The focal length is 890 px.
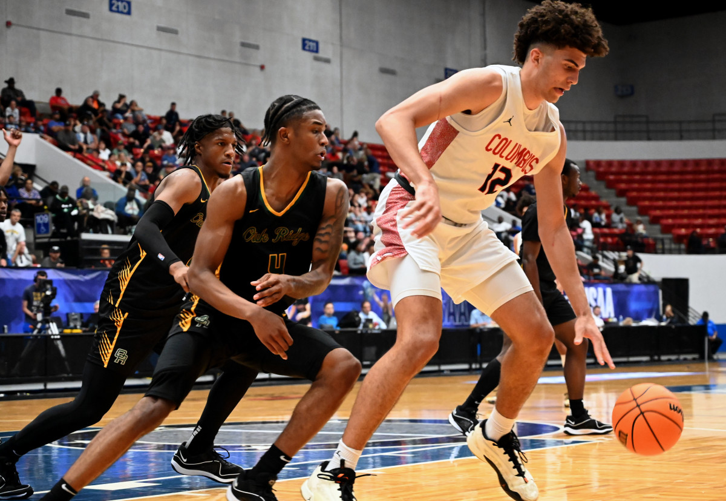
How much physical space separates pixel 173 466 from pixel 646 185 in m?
29.0

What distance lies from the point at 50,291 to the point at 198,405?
365 cm

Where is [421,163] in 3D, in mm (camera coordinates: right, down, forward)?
(228, -340, 3477)

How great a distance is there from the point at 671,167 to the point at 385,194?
96.7 ft

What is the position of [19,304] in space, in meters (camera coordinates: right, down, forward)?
(-4.79, 0.75, 12.43)

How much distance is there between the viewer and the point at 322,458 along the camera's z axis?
573 centimetres

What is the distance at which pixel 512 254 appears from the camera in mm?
4320

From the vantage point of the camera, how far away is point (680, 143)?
3166 cm

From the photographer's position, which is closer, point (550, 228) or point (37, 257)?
point (550, 228)

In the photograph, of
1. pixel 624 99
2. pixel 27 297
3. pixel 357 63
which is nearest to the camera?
pixel 27 297

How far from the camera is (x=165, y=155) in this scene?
1997 cm

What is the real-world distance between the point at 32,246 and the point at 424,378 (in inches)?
282

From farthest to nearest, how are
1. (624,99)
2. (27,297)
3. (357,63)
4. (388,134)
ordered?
1. (624,99)
2. (357,63)
3. (27,297)
4. (388,134)

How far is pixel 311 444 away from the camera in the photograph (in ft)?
21.3

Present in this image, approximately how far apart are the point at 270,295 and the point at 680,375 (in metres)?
12.8

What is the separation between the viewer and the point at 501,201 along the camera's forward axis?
1062 inches

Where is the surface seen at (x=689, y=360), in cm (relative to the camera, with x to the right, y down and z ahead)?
(760, 255, 2075)

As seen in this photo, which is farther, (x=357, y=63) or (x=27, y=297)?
(x=357, y=63)

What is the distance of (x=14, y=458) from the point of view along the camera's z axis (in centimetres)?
450

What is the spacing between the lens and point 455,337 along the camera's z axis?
16281mm

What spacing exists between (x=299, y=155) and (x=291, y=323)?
2.58 ft

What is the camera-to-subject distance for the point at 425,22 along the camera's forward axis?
30.8 meters

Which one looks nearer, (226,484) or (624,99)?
(226,484)
